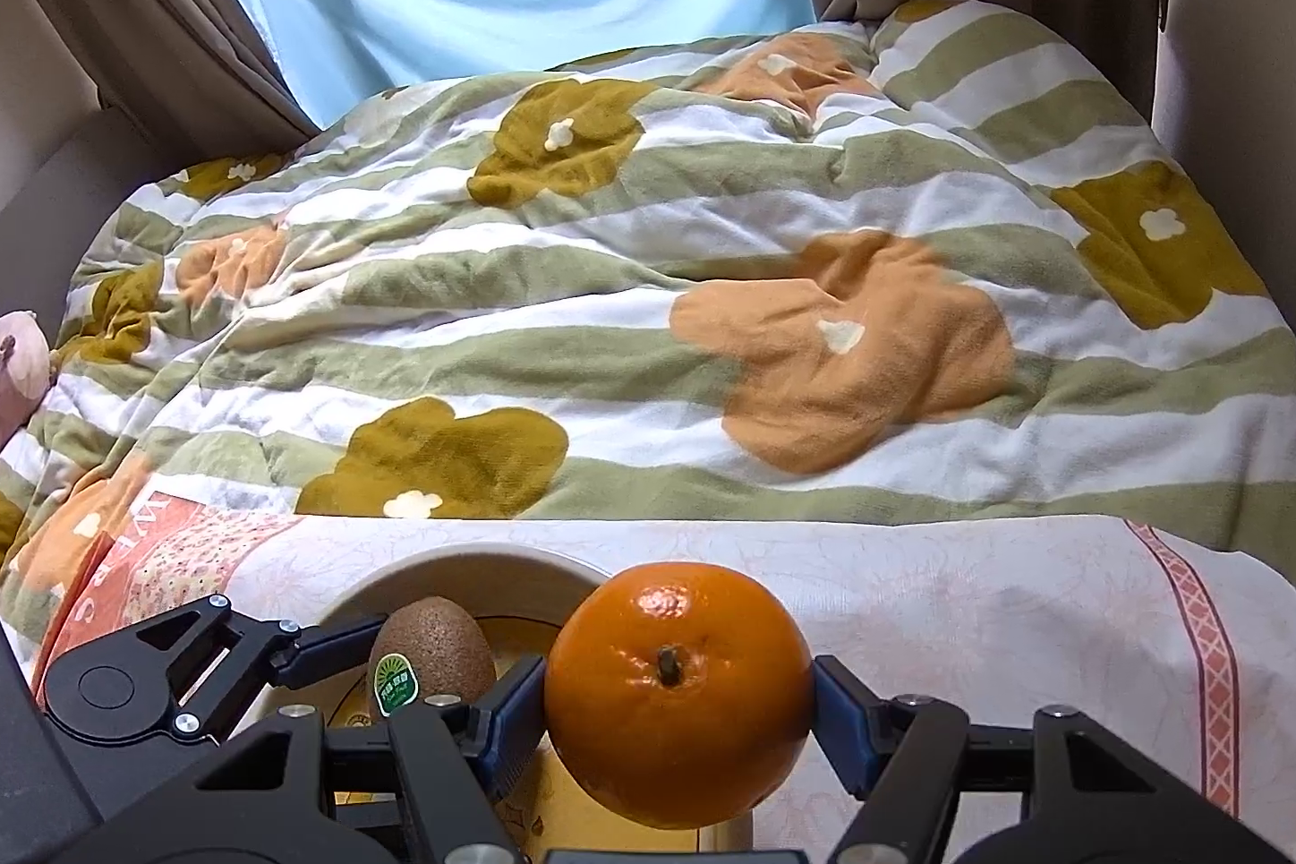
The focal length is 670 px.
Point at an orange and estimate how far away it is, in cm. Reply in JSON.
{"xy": [677, 695], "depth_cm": 11.5}
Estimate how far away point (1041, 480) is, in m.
0.42
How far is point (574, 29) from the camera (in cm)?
105.2
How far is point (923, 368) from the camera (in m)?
0.48
